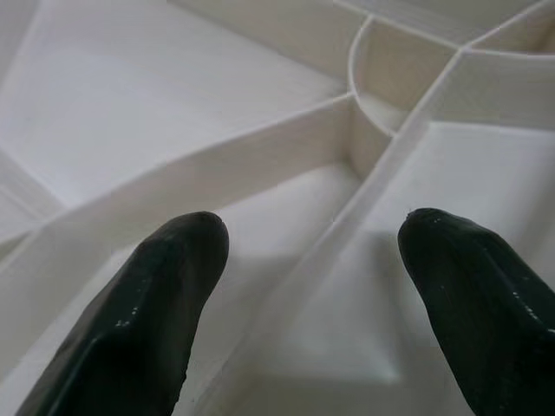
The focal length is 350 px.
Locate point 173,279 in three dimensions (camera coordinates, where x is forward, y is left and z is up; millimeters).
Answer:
(65, 20, -13)

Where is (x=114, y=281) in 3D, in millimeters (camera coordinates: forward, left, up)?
(64, 30, -13)

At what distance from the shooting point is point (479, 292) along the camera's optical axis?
0.064m

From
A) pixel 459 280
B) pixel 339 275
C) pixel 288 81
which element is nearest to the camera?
pixel 459 280

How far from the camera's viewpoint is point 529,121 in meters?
0.115

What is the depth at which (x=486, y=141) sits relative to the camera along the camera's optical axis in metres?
0.115

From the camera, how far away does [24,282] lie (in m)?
0.109

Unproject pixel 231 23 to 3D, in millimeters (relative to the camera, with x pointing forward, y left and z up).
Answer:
(172, 23, 90)

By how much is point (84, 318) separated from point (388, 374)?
7.7cm

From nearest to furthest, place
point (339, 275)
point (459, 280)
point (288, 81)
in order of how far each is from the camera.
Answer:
point (459, 280)
point (339, 275)
point (288, 81)

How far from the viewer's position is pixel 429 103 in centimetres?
11.5

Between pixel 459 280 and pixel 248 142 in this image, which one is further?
pixel 248 142

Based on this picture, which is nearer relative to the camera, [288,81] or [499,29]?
[499,29]

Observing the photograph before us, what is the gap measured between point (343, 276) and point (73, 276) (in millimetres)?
89

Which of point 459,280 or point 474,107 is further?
point 474,107

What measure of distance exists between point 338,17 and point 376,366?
12.9 centimetres

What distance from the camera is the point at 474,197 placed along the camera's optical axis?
12.4 cm

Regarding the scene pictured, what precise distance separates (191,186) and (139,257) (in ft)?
0.180

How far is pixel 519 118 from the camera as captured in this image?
0.116 metres

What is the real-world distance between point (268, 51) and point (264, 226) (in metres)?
0.089

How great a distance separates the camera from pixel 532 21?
11.5cm

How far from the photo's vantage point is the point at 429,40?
11.1cm

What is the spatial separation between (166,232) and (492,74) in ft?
0.385
